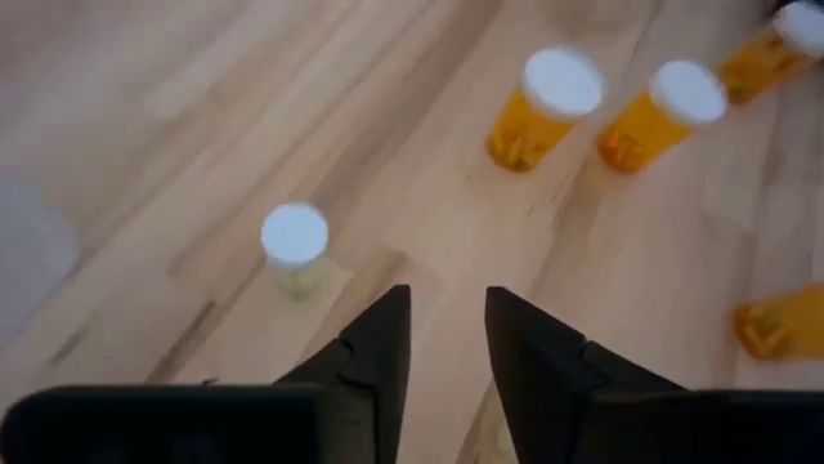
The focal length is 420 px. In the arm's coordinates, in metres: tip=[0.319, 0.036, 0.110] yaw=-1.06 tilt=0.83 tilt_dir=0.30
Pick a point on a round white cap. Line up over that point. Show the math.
Round white cap: pixel (296, 231)
Where the gripper would land: (384, 372)
Error right in the picture ≈ -0.047 m
Error up in the picture ≈ 0.045 m
Picture right, in the arm's axes = (cos(yaw), sin(yaw)) = (cos(-1.06), sin(-1.06)) = (0.489, -0.872)
Picture up, in the arm's axes = (-sin(yaw), cos(yaw)) = (0.872, 0.489)
Move = error right · picture right + error up · picture up = -0.047 · (0.489, -0.872) + 0.045 · (0.872, 0.489) = (0.016, 0.063) m
Goal = tip + move = (0.319, 0.036) + (0.016, 0.063) = (0.335, 0.099) m
Length of the move = √(0.016² + 0.063²) = 0.065 m
Lined up to begin with (within 0.02 m)? 0.065 ≥ 0.02, so no
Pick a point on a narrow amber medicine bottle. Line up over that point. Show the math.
Narrow amber medicine bottle: pixel (786, 49)
Where the gripper would land: (384, 372)
Error right in the picture ≈ 0.282 m
Error up in the picture ≈ 0.228 m
Picture right, in the arm's axes = (cos(yaw), sin(yaw)) = (cos(-1.06), sin(-1.06)) = (0.489, -0.872)
Picture up, in the arm's axes = (-sin(yaw), cos(yaw)) = (0.872, 0.489)
Move = error right · picture right + error up · picture up = 0.282 · (0.489, -0.872) + 0.228 · (0.872, 0.489) = (0.337, -0.134) m
Goal = tip + move = (0.319, 0.036) + (0.337, -0.134) = (0.656, -0.098) m
Length of the move = √(0.337² + (-0.134)²) = 0.363 m
Lined up to begin with (within 0.02 m)? 0.363 ≥ 0.02, so no
